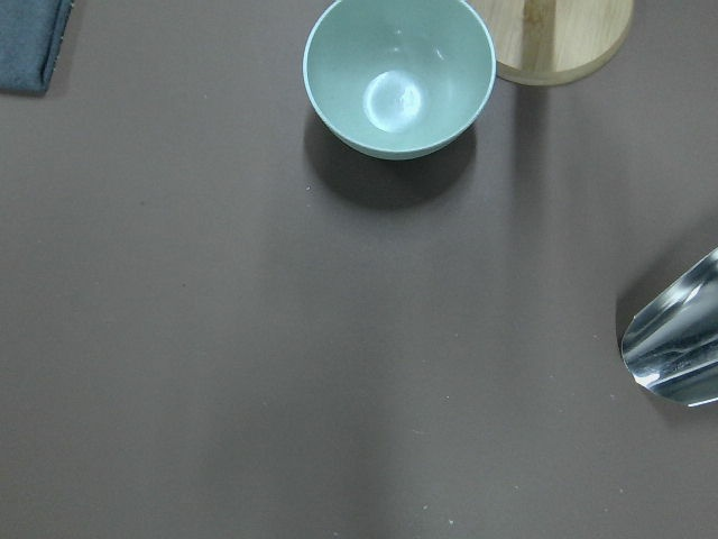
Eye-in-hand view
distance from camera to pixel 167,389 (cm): 38
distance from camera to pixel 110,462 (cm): 37
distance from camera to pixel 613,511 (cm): 35
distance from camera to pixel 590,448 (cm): 36
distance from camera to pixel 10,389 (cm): 39
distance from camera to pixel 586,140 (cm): 40
